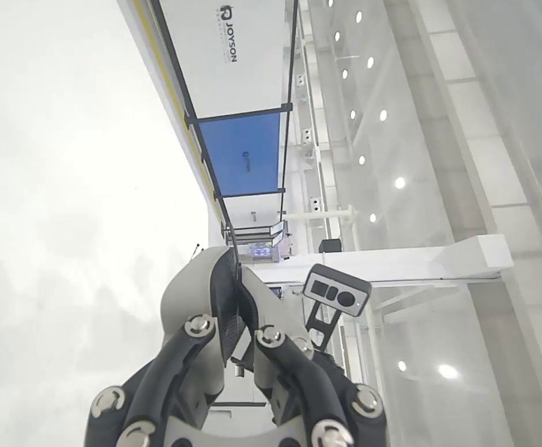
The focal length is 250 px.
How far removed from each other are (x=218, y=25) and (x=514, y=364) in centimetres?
382.0

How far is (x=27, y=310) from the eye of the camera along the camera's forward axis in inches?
6.11

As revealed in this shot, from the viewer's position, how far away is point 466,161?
3.316 m

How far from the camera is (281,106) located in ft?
6.705

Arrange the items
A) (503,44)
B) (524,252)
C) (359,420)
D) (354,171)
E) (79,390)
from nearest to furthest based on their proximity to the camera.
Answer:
(359,420) < (79,390) < (524,252) < (503,44) < (354,171)

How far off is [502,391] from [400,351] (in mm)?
1182

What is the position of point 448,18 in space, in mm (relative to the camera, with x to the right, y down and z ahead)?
(2134, -2517, 4003)

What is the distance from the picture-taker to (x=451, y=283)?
304.6 centimetres

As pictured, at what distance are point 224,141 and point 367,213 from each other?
319.1 centimetres

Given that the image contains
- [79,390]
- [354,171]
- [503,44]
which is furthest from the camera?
[354,171]

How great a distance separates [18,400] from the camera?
5.45 inches

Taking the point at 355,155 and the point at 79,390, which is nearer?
the point at 79,390

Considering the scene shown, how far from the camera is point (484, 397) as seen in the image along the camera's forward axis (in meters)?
2.834

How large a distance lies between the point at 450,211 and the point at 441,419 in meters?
2.488

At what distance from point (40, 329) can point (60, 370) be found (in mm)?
44

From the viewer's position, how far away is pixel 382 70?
4.720 meters

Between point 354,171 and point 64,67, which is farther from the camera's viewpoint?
point 354,171

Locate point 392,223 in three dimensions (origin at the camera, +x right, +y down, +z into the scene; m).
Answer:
(1.729, 0.059, 4.163)

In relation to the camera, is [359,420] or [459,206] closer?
[359,420]

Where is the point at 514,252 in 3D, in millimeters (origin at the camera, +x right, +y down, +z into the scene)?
(2221, 313, 2781)

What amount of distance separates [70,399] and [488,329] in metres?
3.834

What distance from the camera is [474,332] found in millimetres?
3054

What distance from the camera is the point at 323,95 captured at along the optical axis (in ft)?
17.584
